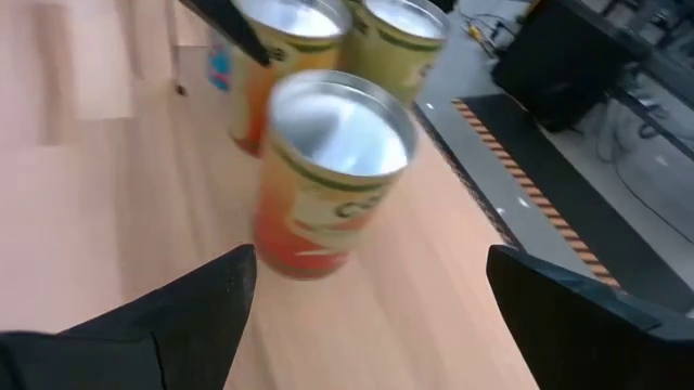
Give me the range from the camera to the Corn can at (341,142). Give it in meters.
0.160 meters.
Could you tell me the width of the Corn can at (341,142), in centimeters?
6.4 centimeters.
